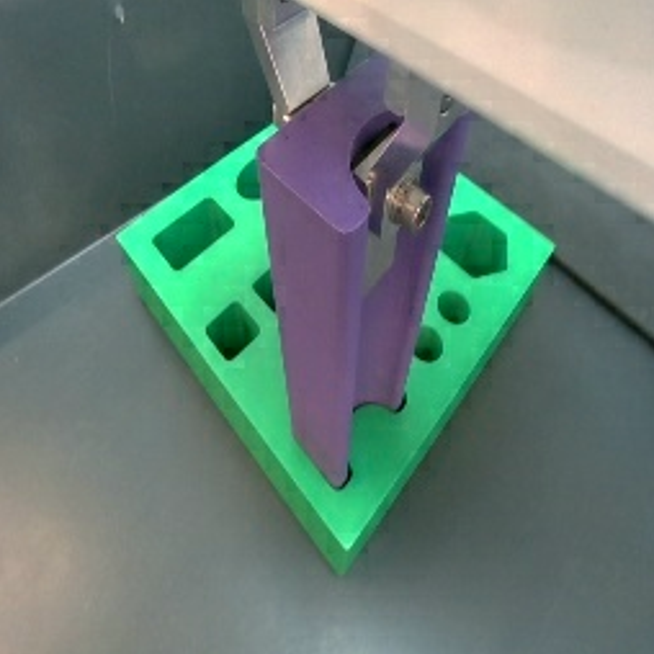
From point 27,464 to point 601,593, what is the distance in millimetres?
363

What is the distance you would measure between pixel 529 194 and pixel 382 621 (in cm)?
29.5

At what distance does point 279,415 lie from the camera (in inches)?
8.95

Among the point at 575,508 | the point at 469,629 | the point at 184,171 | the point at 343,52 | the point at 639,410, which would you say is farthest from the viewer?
the point at 343,52

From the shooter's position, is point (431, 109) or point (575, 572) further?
point (575, 572)

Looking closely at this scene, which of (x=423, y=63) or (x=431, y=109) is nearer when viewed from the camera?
(x=423, y=63)

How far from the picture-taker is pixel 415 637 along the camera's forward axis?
224 millimetres

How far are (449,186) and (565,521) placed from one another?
208mm

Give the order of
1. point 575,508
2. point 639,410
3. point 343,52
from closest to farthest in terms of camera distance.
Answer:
point 575,508, point 639,410, point 343,52

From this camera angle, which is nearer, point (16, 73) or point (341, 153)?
point (341, 153)

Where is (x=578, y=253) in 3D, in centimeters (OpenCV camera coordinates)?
(21.4, -4.7, 34.4)

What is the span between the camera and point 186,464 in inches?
10.35

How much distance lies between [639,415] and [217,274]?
31.2 cm

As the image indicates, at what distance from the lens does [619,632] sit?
9.07 inches

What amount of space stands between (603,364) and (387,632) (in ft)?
0.746

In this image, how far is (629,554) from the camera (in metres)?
0.250

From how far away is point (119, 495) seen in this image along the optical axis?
251 mm

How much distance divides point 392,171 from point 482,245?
237 mm

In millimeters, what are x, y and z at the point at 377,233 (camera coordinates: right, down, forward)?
(15, -21, 118)

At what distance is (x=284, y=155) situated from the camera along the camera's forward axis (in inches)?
4.44

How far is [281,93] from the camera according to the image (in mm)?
119

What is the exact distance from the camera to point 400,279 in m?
0.166

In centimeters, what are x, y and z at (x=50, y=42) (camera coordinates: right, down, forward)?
(-19.7, -15.2, 27.9)
